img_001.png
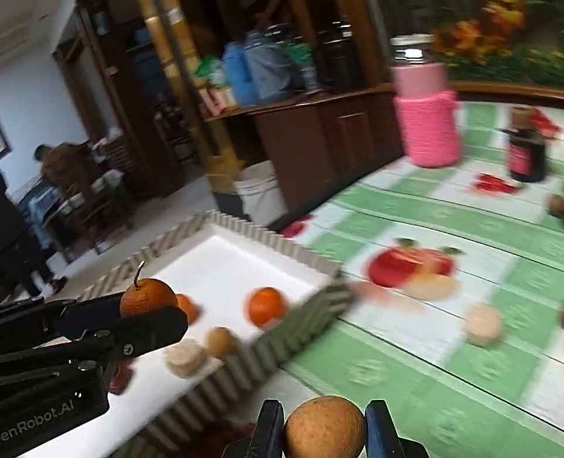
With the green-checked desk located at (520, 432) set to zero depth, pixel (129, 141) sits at 336 cm.
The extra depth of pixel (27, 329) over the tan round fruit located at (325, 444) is 6 cm.
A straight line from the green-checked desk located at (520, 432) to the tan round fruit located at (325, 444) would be 13 cm long.
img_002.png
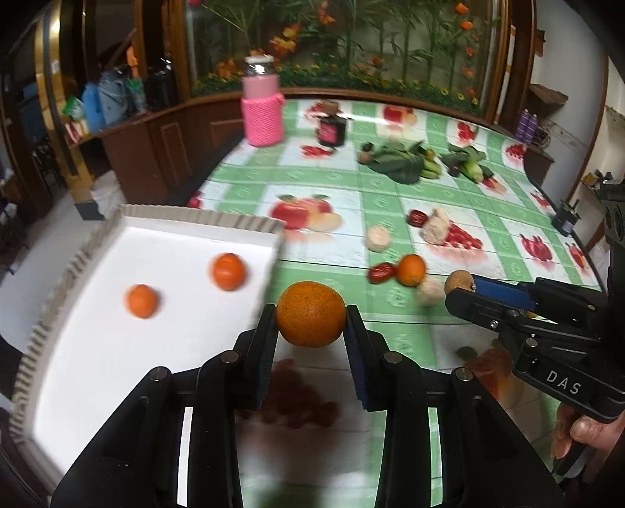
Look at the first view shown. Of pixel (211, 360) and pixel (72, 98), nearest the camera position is pixel (211, 360).
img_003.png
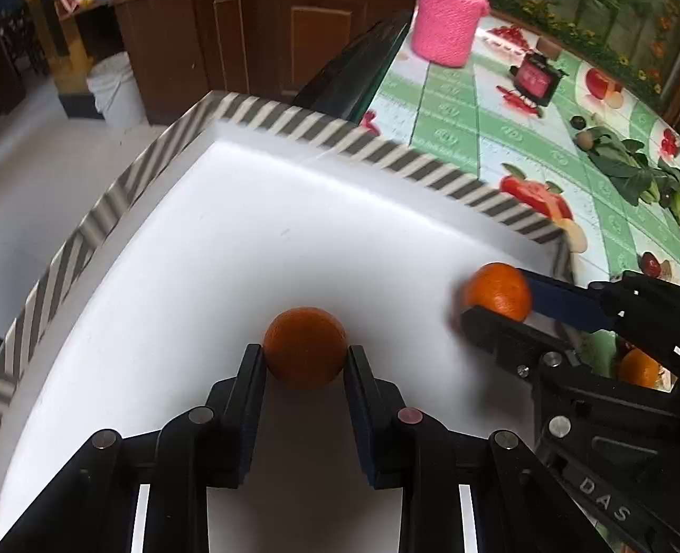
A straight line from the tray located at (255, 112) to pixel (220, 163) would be 4 cm long.
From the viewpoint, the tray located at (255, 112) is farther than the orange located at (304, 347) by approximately 6 cm.
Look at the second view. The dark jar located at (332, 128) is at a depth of 41 cm.
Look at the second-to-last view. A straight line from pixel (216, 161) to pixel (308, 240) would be 25 cm long.
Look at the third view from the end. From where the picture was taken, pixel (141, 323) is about 15 cm away.
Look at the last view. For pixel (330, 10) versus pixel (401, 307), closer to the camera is pixel (401, 307).
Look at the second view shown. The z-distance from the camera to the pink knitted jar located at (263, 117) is 39 cm.
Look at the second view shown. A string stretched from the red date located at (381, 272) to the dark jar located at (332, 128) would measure 32 cm.
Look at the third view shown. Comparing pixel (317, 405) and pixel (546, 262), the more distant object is pixel (546, 262).
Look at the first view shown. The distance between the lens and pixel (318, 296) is 25 cm.
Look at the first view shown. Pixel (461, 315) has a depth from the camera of 23 cm.
